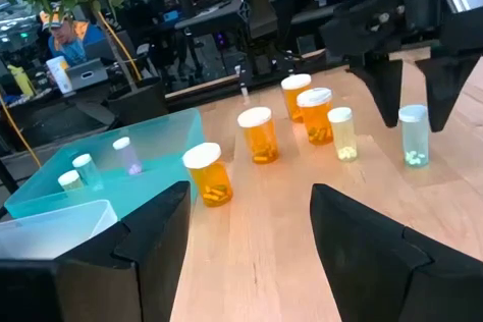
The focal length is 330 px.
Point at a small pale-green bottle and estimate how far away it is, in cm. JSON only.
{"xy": [413, 135], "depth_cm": 33.0}
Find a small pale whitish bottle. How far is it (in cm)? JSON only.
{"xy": [339, 132], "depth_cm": 37.2}
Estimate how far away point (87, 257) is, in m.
0.060
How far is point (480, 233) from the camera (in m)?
0.254
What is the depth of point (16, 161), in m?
3.197
